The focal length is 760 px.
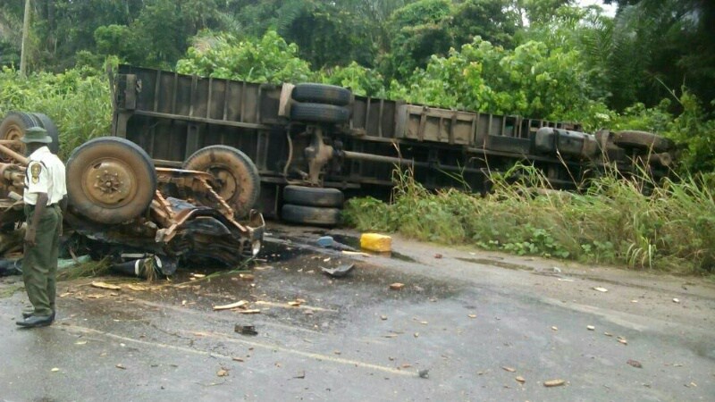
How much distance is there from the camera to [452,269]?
9.38 meters

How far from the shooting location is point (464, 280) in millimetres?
8656

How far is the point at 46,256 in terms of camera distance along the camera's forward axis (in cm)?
614

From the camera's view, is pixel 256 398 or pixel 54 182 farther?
pixel 54 182

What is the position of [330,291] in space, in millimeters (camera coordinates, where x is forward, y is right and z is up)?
(7758, -278, -924)

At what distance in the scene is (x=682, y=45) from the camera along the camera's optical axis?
18.0m

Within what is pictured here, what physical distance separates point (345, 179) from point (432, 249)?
9.83 feet

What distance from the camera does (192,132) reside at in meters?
13.0

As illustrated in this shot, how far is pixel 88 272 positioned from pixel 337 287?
2.55m

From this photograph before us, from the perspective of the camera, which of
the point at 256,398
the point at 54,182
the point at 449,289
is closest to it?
the point at 256,398

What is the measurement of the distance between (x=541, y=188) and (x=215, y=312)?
771 cm

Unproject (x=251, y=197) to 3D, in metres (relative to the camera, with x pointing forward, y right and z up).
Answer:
(9.93, -1.38, 0.04)

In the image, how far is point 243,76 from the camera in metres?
17.3

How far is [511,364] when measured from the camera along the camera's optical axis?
18.9 ft

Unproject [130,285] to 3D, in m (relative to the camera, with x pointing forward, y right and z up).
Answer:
(7.46, -2.23, -0.83)

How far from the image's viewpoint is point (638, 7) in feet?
55.1

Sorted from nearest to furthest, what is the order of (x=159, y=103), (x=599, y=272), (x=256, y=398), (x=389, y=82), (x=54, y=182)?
(x=256, y=398), (x=54, y=182), (x=599, y=272), (x=159, y=103), (x=389, y=82)

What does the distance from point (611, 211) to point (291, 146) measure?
538 centimetres

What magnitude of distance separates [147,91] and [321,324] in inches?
295

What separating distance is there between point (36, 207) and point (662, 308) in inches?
241

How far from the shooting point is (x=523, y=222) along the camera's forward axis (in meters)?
11.5

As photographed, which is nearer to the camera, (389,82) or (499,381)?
(499,381)

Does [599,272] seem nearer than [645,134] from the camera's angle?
Yes
